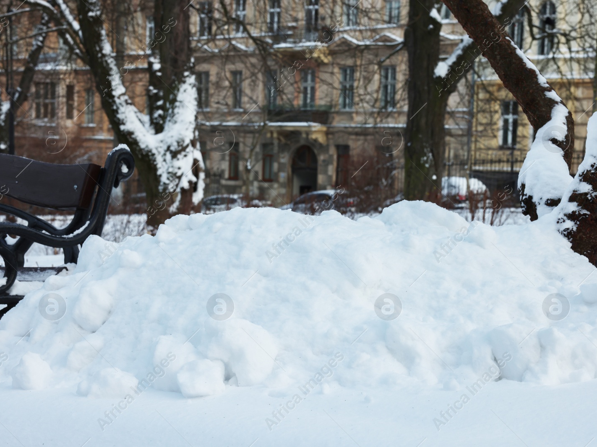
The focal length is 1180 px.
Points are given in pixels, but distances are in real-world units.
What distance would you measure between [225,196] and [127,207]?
4751 millimetres

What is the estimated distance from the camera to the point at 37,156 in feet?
158

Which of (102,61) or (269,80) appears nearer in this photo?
(102,61)

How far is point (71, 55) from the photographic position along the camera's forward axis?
25713mm

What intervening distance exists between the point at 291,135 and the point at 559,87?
19852 mm

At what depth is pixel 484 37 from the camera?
7.79 metres

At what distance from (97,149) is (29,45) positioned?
3200cm

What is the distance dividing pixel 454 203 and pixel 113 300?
15919 millimetres

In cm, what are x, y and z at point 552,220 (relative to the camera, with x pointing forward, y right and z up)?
(650, 140, 2)

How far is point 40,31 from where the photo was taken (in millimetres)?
26468

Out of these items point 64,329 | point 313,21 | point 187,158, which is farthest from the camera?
point 313,21

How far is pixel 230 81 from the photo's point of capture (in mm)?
23273

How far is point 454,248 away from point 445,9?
135ft

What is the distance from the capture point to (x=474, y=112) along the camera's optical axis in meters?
41.0

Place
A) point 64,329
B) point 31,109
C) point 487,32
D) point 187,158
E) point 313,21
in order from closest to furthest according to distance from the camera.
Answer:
point 64,329
point 487,32
point 187,158
point 313,21
point 31,109

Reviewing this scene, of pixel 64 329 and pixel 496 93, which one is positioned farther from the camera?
pixel 496 93

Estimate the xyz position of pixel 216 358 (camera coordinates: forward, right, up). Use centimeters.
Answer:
(435, -30, -50)

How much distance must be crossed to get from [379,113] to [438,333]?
930 inches

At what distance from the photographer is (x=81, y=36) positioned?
21.9 metres

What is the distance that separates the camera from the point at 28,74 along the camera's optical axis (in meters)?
31.5

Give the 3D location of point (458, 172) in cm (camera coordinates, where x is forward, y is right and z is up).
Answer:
(4250, 578, 185)

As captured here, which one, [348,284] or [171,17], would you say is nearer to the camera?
[348,284]

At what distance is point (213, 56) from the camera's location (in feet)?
95.5
